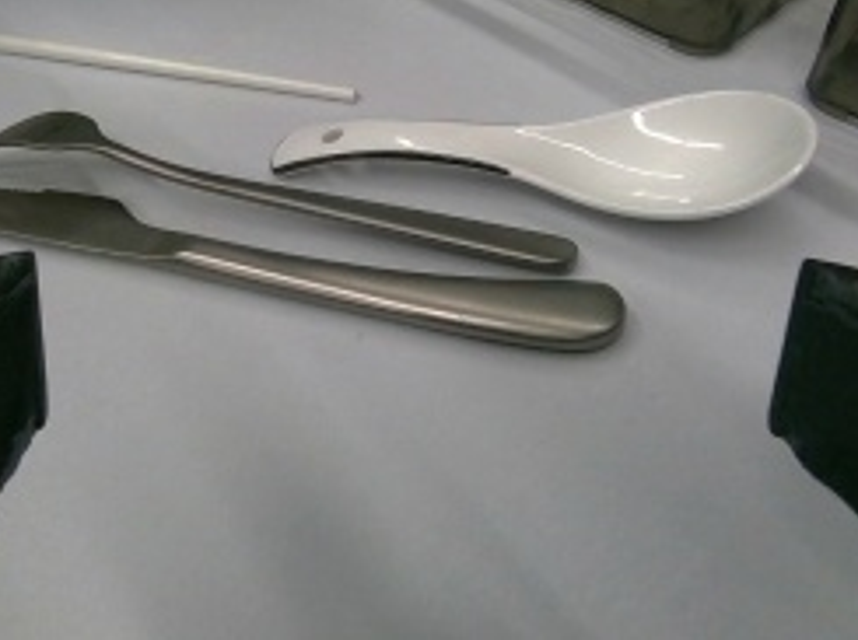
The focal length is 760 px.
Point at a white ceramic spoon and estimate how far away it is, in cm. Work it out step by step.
Position in the image: (600, 152)
Opposite edges: (274, 155), (810, 155)
Apparent size = 810 - 274 = 536 px
True size ≈ 12.9 cm
Depth = focal length · true size / apparent size = 760 · 12.9 / 536 = 18.3 cm
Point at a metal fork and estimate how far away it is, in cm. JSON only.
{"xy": [253, 197], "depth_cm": 20.6}
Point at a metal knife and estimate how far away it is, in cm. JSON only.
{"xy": [288, 264], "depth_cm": 18.8}
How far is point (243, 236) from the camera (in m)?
0.204
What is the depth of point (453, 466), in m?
0.153
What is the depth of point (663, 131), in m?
0.189
